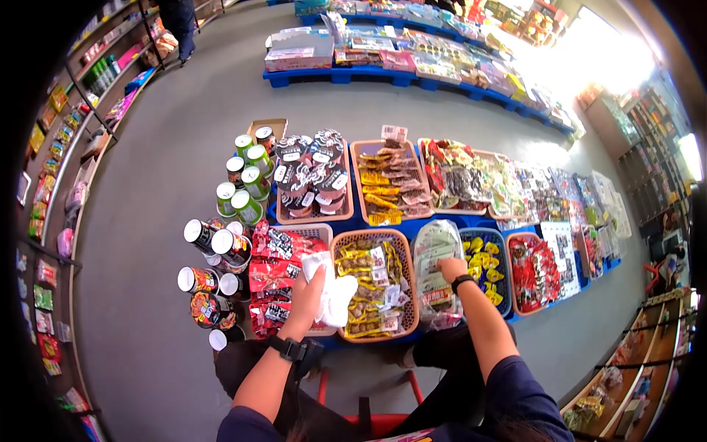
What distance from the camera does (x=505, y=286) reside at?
722 millimetres

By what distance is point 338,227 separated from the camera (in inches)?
30.23

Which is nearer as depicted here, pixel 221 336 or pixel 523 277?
pixel 221 336

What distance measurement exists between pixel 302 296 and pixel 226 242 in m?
0.31

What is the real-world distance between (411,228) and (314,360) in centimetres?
57.0

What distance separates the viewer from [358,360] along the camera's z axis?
786 mm

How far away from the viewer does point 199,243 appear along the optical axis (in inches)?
21.16

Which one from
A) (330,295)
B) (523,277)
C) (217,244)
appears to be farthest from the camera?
(523,277)

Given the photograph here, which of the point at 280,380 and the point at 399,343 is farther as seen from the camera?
the point at 399,343

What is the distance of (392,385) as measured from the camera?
30.13 inches

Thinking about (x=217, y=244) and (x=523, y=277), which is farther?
(x=523, y=277)

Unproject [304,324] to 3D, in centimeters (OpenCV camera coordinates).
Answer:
(-9.4, 14.6, 34.9)

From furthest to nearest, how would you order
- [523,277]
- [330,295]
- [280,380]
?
[523,277] → [330,295] → [280,380]

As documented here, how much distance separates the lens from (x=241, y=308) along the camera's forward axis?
67.9 centimetres

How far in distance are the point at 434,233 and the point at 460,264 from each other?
146mm

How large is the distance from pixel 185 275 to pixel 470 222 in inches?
40.37

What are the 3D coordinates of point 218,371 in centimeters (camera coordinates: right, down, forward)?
(-27.7, 26.2, 32.0)

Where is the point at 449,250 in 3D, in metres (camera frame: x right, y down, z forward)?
(0.284, 0.044, 0.691)

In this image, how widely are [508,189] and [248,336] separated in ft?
3.94

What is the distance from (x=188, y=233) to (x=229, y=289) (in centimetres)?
21.1

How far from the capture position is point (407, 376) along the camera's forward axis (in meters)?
0.77

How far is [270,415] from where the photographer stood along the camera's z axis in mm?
270

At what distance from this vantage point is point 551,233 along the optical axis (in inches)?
36.46
